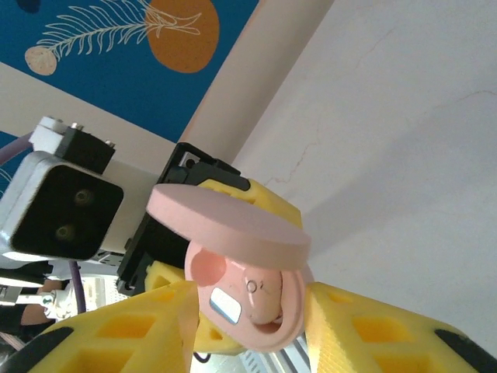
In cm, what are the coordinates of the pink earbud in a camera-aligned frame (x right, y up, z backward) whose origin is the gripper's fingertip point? (0.4, 0.2, -0.4)
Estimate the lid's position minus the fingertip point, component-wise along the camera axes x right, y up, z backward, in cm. (-1.0, 2.3, 1.9)
